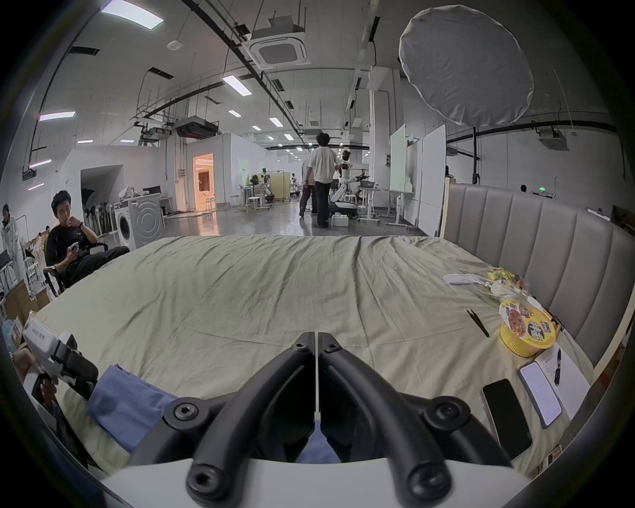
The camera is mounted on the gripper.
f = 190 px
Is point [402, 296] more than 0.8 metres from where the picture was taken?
No.
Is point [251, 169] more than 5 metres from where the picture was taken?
Yes.
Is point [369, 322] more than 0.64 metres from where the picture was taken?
No.
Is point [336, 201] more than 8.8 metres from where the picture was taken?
No.
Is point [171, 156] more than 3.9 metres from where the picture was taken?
Yes.
